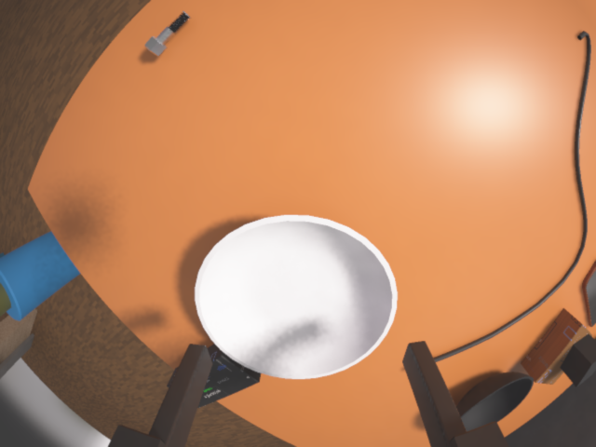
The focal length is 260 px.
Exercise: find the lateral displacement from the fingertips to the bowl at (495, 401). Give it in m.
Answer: 0.254 m to the right
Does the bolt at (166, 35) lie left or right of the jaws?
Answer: left
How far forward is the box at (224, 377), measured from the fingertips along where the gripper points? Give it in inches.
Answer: 1.1 in
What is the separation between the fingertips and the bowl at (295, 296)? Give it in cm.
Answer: 5.1 cm
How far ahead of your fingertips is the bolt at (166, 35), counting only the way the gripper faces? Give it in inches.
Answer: 2.0 in
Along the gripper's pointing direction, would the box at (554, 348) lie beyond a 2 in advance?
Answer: no
